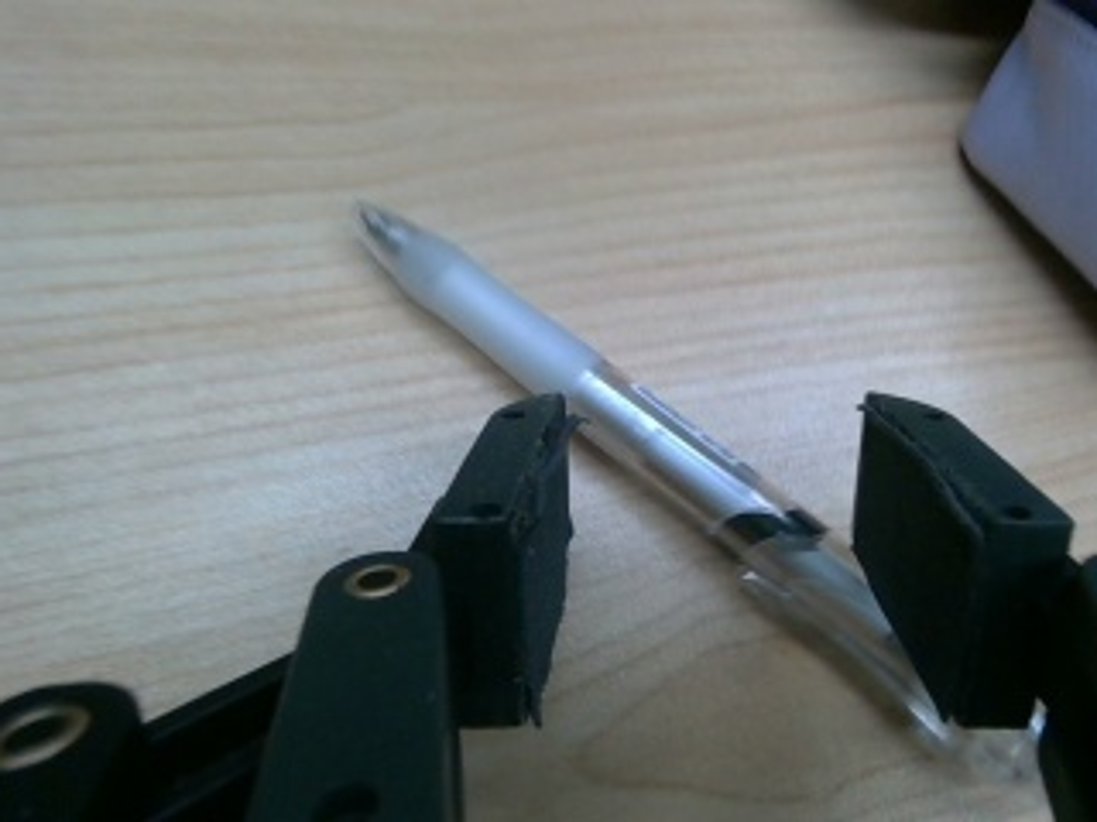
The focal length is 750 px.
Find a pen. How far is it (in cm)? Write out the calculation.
Position in the image: (810, 590)
Opposite edges: (383, 209), (1012, 754)
Apparent span = sqrt((1012 - 383)^2 + (754 - 209)^2) = 832 px
True span: about 13.0 cm
Distance from the camera = focal length * true span / apparent span = 750 * 13.0 / 832 = 11.7 cm
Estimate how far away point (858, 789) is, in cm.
10.3
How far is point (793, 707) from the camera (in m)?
0.11
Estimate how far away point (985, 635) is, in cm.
7.2
